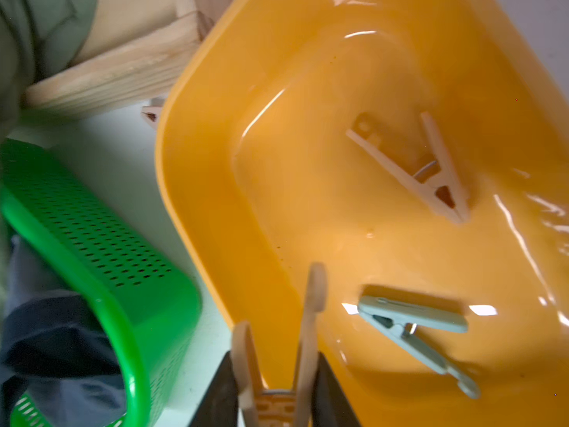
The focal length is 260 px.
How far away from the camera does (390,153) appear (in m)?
0.16

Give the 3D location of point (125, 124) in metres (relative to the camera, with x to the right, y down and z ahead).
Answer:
(-0.157, -0.082, 0.252)

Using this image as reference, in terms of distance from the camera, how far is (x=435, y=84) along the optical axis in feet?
0.46

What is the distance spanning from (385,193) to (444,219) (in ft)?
0.11

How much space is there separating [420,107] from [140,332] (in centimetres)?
20.4

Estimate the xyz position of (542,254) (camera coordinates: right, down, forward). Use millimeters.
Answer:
(127, 19, 135)

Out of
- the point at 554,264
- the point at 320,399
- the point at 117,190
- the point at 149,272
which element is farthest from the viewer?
the point at 117,190

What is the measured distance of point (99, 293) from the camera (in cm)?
14.9

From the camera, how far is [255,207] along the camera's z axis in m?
0.19

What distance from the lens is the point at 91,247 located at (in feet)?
0.62

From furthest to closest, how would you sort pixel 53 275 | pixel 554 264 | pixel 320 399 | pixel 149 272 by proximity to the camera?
pixel 149 272 > pixel 53 275 > pixel 554 264 > pixel 320 399

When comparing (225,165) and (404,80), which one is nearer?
(404,80)

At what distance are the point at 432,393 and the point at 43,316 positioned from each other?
0.23 m

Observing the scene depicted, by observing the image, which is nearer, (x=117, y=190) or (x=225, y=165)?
(x=225, y=165)

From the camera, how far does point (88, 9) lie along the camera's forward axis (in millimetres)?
238

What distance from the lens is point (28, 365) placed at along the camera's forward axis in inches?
5.99

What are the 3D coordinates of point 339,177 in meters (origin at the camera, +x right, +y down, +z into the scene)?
(0.035, -0.022, 0.171)

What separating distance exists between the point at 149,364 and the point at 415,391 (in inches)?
6.70

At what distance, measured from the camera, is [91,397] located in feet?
0.63

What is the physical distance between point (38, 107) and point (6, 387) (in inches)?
8.44

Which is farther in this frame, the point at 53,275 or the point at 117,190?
the point at 117,190

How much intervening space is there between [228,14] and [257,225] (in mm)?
118

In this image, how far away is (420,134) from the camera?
15.0 centimetres
